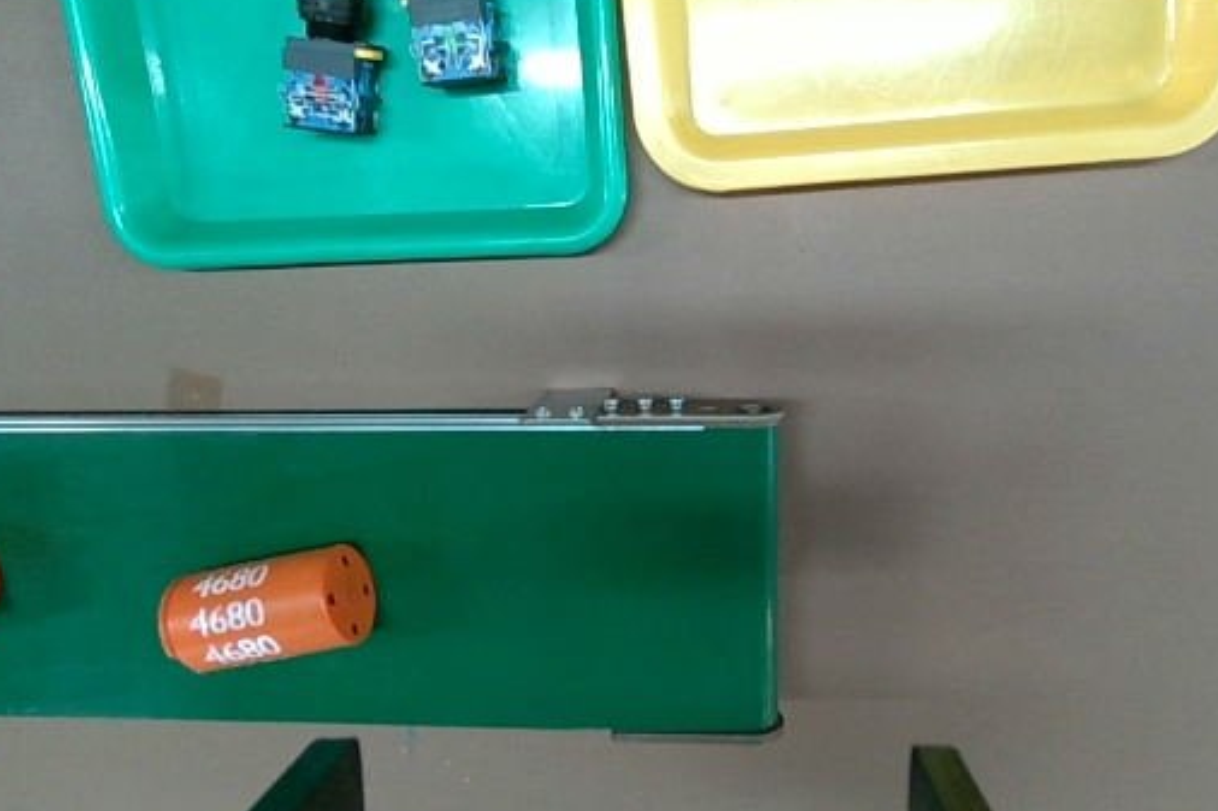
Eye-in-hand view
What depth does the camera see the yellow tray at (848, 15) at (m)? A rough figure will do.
roughly 0.42 m
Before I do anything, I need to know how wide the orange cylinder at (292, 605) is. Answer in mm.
roughly 44 mm
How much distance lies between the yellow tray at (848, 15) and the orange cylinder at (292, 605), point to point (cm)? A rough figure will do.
roughly 36 cm
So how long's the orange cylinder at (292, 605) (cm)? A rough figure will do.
roughly 9 cm
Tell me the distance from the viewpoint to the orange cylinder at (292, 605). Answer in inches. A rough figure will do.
roughly 16 in
